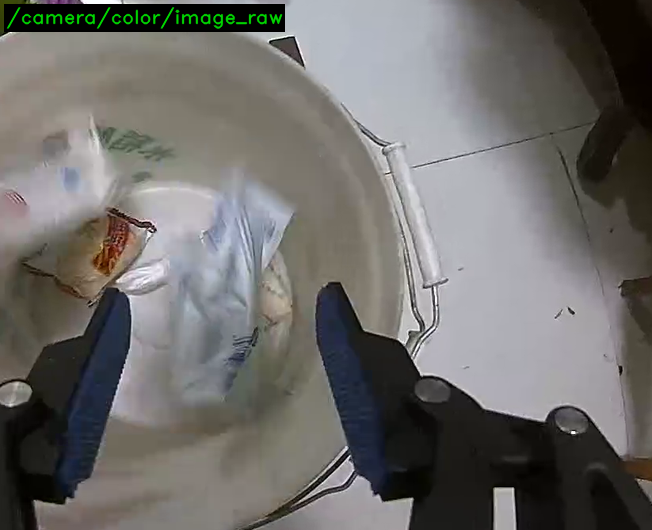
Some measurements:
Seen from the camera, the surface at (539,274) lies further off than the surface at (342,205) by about 23.8 inches.
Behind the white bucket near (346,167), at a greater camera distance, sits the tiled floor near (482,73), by 26.5 inches.
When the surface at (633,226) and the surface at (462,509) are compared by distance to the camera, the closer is the surface at (462,509).
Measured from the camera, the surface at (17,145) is 9.3 inches away.
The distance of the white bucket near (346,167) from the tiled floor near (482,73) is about 31.9 inches.
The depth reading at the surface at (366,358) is 4.0 inches.
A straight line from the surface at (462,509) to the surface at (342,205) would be 6.9 inches long.
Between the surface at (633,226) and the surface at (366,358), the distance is 40.6 inches.
